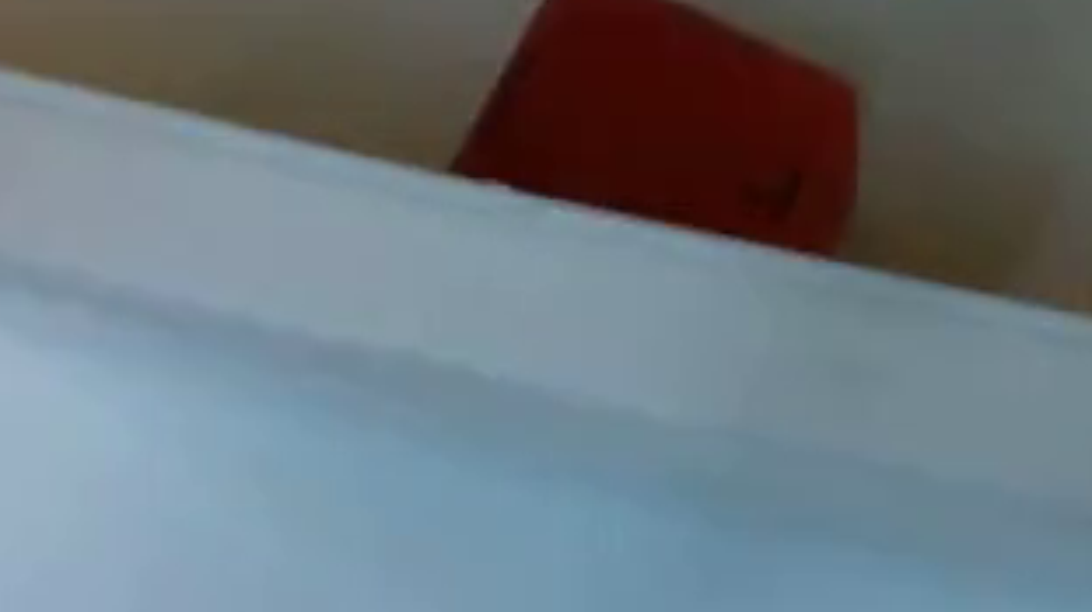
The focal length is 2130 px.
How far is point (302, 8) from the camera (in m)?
0.378
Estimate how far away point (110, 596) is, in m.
0.353
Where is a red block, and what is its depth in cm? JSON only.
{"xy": [635, 106], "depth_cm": 31.4}
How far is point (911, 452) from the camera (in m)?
0.223
